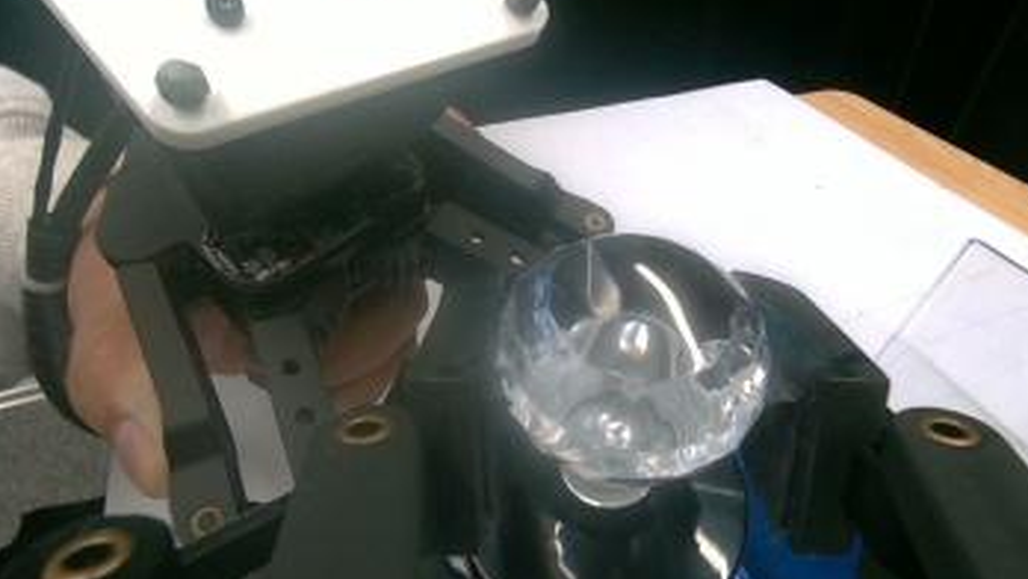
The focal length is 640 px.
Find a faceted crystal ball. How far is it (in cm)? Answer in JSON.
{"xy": [633, 358], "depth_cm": 7.5}
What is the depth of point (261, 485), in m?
0.245
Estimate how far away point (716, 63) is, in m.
1.223
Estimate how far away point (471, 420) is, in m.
0.074
